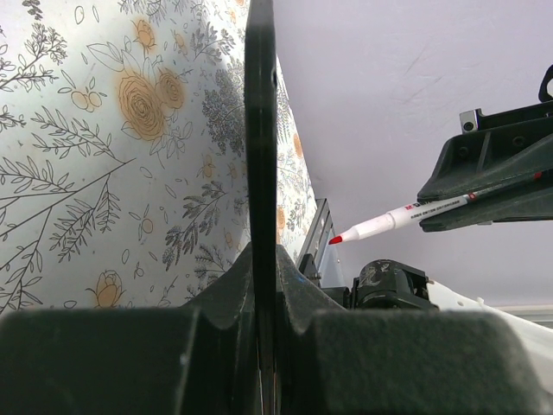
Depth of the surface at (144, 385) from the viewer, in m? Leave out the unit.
0.029
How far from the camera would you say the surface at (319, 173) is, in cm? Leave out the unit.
64.7
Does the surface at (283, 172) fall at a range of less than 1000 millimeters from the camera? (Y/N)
Y
